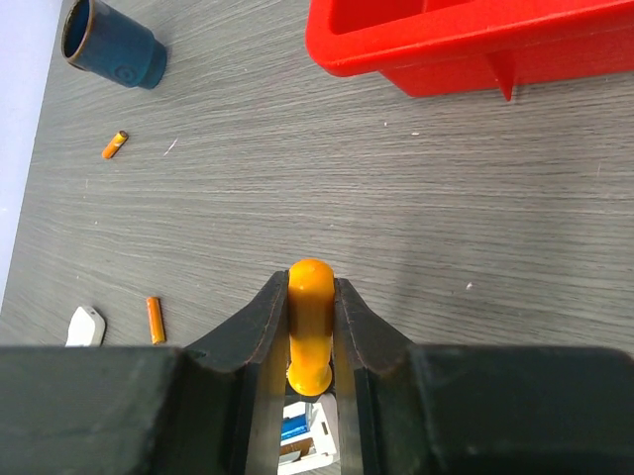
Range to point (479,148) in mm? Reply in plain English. The z-distance from the camera to point (479,148) is 199 mm.
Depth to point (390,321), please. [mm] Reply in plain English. Point (390,321) has a depth from the camera of 216 mm.
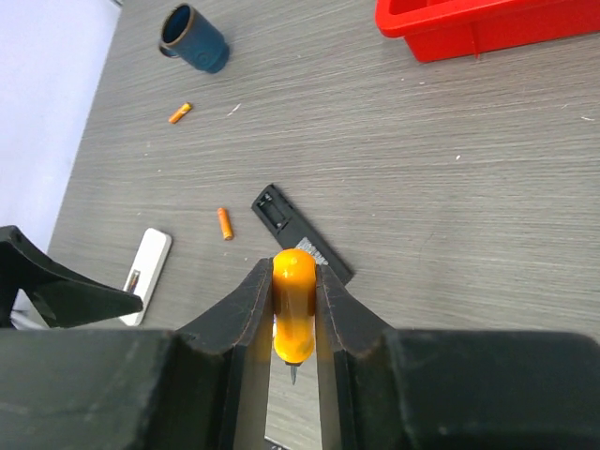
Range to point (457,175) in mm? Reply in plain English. The z-distance from the camera to point (457,175) is 322 mm.
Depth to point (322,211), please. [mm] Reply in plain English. Point (322,211) has a depth from the camera of 389 mm.
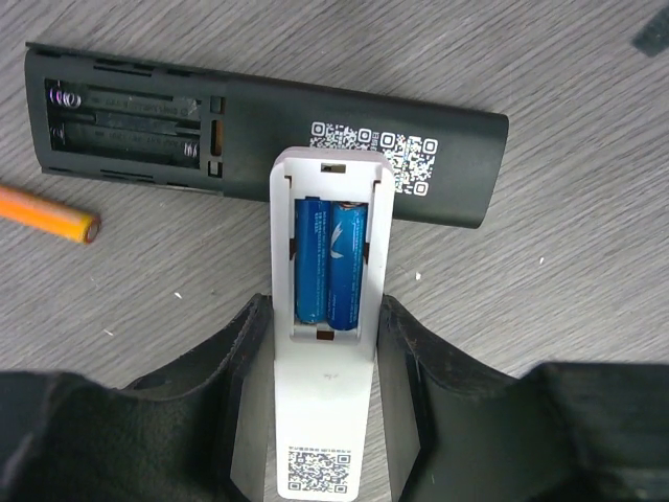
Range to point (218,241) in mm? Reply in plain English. The z-distance from the camera to point (218,241) is 153 mm.
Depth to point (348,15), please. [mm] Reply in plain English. Point (348,15) has a depth from the camera of 128 mm.
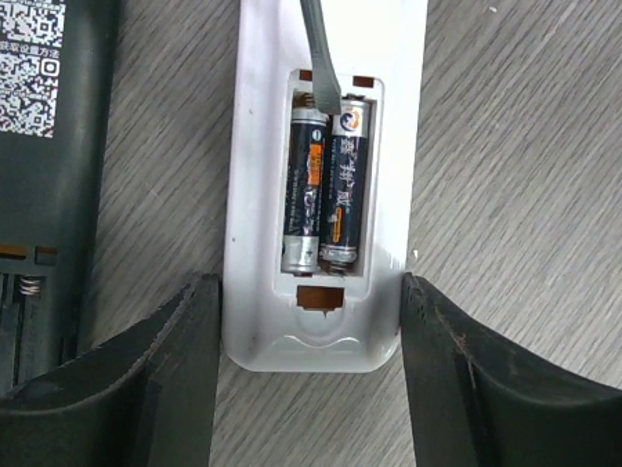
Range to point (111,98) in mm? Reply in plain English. The z-distance from the camera to point (111,98) is 147 mm.
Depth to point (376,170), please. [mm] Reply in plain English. Point (376,170) has a depth from the camera of 142 mm.
